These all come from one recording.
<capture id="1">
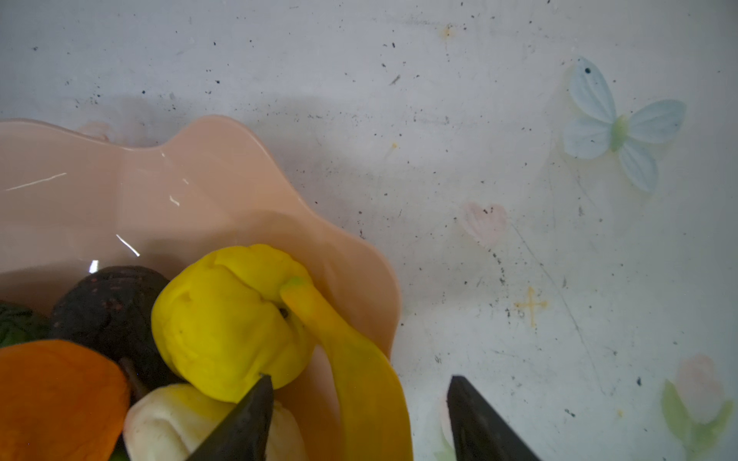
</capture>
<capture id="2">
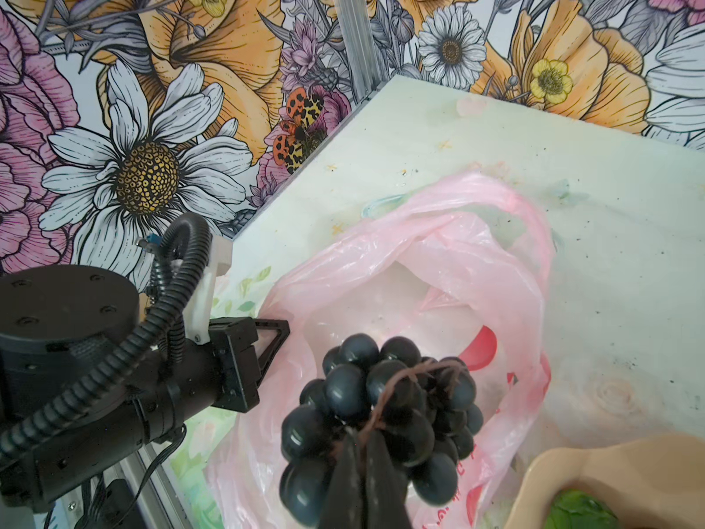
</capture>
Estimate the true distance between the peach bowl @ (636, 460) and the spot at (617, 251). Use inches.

8.6

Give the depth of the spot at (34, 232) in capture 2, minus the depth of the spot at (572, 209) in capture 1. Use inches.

7.6

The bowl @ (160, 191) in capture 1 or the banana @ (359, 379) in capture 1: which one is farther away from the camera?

bowl

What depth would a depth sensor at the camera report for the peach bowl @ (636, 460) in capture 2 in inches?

8.3

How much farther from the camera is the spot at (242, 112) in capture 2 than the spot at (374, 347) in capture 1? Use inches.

16.2

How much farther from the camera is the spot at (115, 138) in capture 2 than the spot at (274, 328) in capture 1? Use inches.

12.2

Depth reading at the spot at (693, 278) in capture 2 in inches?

11.8

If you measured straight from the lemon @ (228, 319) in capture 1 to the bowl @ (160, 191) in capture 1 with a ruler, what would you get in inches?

3.6

